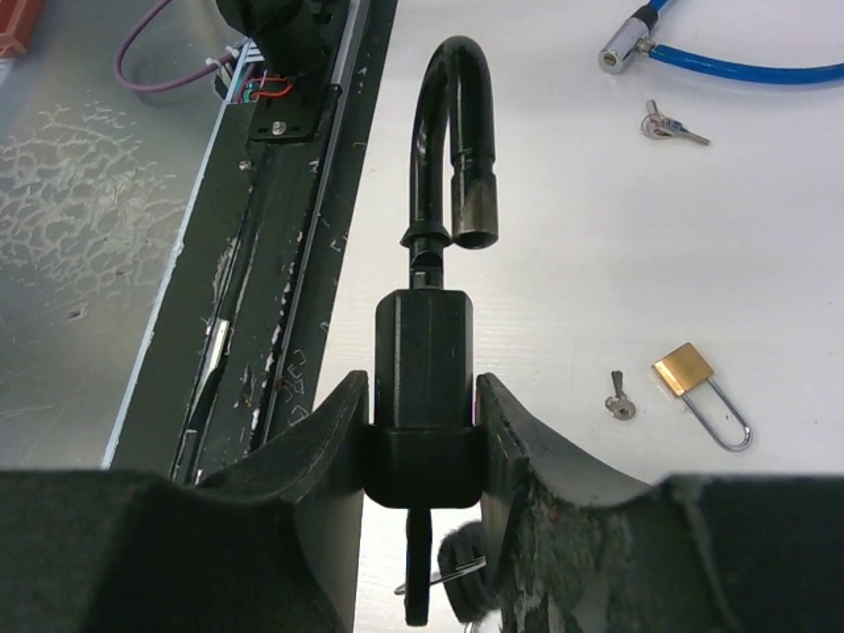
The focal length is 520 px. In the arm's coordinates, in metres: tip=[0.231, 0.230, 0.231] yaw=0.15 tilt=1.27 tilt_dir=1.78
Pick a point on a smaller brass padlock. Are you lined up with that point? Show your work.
Smaller brass padlock: pixel (683, 369)
Spot straight below the gripper: (424, 386)
Error right in the picture ≈ 0.128 m
Error up in the picture ≈ 0.060 m
Picture right, in the arm's axes = (cos(yaw), sin(yaw)) = (cos(0.15), sin(0.15)) = (0.989, 0.149)
Picture up, in the arm's axes = (-sin(yaw), cos(yaw)) = (-0.149, 0.989)
Move = error right × picture right + error up × picture up = 0.128 × (0.989, 0.149) + 0.060 × (-0.149, 0.989) = (0.118, 0.078) m
New position = tip + move = (0.231, 0.230) + (0.118, 0.078) = (0.349, 0.308) m
Distance to move = √(0.118² + 0.078²) = 0.141 m
Lined up (within 0.02 m)? 0.141 ≥ 0.02, so no
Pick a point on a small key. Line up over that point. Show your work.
Small key: pixel (623, 409)
Spot straight below the gripper: (424, 386)
Error right in the picture ≈ 0.089 m
Error up in the picture ≈ 0.039 m (as if seen from straight overhead; perspective puts the point's pixel below the landing spot)
Picture right, in the arm's axes = (cos(yaw), sin(yaw)) = (cos(0.15), sin(0.15)) = (0.989, 0.149)
Picture up, in the arm's axes = (-sin(yaw), cos(yaw)) = (-0.149, 0.989)
Move = error right × picture right + error up × picture up = 0.089 × (0.989, 0.149) + 0.039 × (-0.149, 0.989) = (0.082, 0.052) m
New position = tip + move = (0.231, 0.230) + (0.082, 0.052) = (0.313, 0.282) m
Distance to move = √(0.082² + 0.052²) = 0.097 m
Lined up already (within 0.02 m)? 0.097 ≥ 0.02, so no
